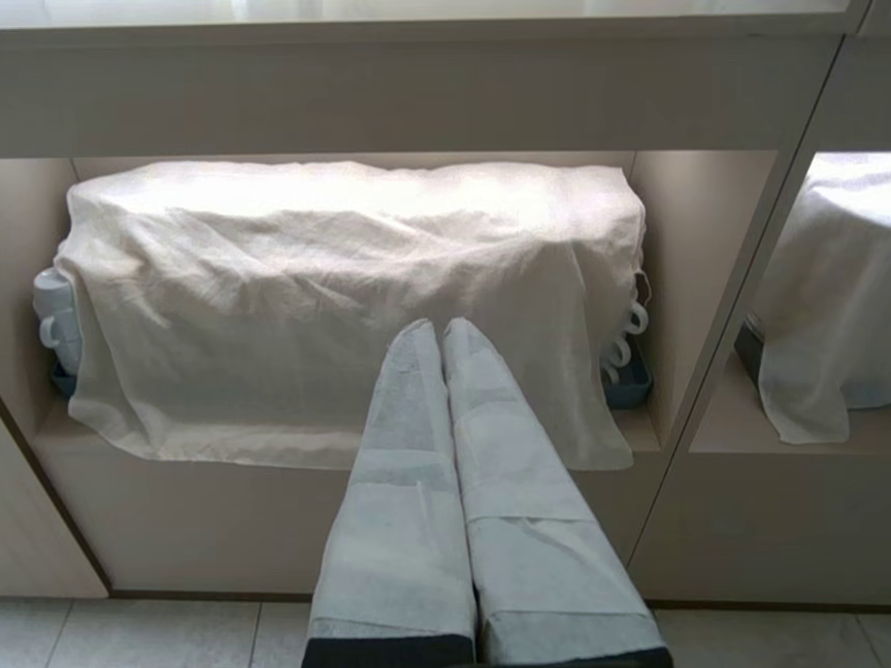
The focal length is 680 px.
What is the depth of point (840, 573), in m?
1.01
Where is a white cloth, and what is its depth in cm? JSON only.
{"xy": [251, 269], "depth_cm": 83.3}
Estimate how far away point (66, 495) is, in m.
0.94
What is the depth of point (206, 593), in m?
1.12
